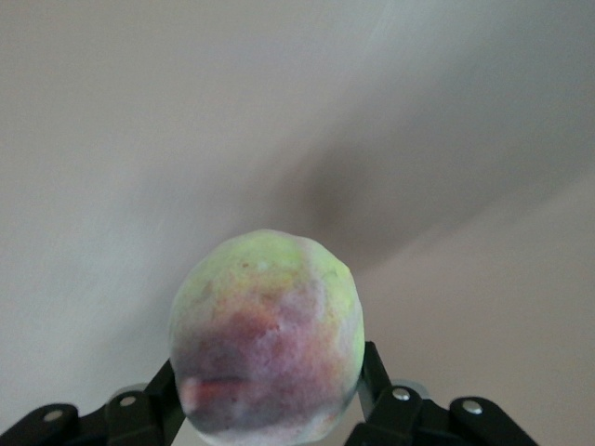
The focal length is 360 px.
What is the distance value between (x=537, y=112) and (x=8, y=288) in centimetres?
34.5

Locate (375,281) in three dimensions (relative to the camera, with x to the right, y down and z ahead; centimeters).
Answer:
(4.8, 3.6, 22.8)

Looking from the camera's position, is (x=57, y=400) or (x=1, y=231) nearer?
(x=1, y=231)

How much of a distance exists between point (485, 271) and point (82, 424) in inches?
8.58

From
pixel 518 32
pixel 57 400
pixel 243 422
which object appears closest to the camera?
pixel 243 422

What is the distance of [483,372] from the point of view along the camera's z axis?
0.246 m

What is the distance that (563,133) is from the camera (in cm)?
19.7

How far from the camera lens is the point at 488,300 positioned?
0.230 meters

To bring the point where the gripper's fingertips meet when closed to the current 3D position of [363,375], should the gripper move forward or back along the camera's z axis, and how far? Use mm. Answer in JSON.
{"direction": "back", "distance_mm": 34}

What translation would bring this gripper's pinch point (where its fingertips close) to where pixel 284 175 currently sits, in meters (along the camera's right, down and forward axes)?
(0.002, -0.088, 0.046)

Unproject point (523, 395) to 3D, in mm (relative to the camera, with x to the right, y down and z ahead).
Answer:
(158, 121, 251)

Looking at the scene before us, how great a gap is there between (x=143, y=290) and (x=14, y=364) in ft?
0.398

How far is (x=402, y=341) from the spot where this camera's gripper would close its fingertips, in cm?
11.2

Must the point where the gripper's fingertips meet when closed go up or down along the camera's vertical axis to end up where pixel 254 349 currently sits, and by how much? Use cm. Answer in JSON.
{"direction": "up", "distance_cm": 2.5}

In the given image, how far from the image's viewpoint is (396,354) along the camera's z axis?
24.4 cm

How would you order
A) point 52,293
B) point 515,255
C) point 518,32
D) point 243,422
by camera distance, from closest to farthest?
1. point 243,422
2. point 518,32
3. point 515,255
4. point 52,293

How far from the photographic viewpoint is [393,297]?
0.760ft

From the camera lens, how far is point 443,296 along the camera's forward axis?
230 mm

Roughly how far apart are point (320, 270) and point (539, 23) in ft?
0.582

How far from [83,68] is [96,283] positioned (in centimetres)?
13.3

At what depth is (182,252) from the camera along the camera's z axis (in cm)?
22.7

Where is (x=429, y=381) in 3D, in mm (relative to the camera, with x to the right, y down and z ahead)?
(90, 110, 250)

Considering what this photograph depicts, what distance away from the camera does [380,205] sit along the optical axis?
213 millimetres

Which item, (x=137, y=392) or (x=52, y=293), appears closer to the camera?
(x=137, y=392)

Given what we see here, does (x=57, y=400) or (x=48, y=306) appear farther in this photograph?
(x=57, y=400)

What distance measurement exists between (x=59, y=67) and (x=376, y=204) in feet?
0.636

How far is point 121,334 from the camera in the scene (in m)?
0.247
